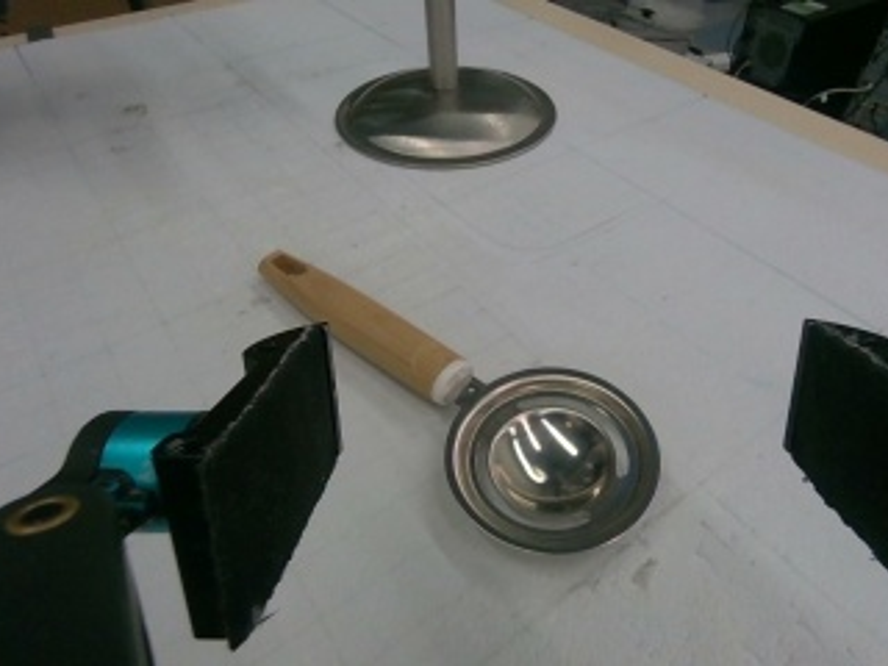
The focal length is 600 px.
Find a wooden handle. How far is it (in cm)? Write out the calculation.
Location: (420, 362)
Endpoints: (349, 345), (377, 303)
Size in pixels = √((377 − 349)² + (345 − 303)²) = 50 px
Physical size ≈ 2.0 cm
Distance from the camera = focal length × physical size / size in pixels = 600 × 2.0 / 50 = 24.0 cm
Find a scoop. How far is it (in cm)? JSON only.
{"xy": [550, 439], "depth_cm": 21.3}
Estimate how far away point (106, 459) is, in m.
0.070
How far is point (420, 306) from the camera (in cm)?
27.0
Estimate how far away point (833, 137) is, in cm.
37.2
